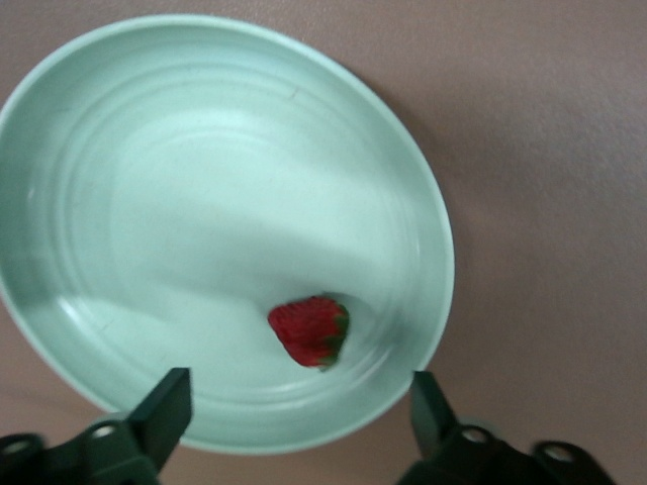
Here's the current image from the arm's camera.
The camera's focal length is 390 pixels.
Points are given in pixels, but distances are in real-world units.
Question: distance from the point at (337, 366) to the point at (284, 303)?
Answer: The distance from the point at (337, 366) to the point at (284, 303) is 1.7in.

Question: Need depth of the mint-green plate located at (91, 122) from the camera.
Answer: The distance between the lens and the mint-green plate located at (91, 122) is 6.2in.

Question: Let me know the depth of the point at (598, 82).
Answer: Relative to the camera, the point at (598, 82) sits at a depth of 5.8in.

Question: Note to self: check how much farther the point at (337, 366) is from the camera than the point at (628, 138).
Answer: Measured from the camera, the point at (337, 366) sits behind the point at (628, 138) by 1.7in.

